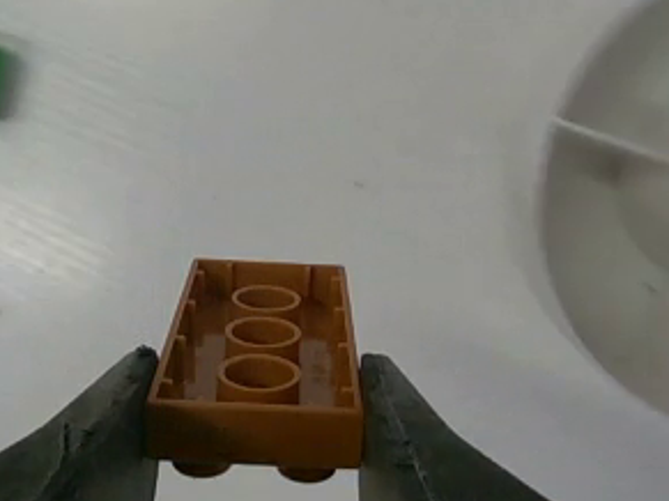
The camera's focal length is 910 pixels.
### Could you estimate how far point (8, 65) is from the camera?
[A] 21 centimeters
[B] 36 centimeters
[B] 36 centimeters

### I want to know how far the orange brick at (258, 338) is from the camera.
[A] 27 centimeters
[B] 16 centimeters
[B] 16 centimeters

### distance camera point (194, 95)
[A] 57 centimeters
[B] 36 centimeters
[B] 36 centimeters

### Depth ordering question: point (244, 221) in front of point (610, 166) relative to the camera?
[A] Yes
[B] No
[B] No

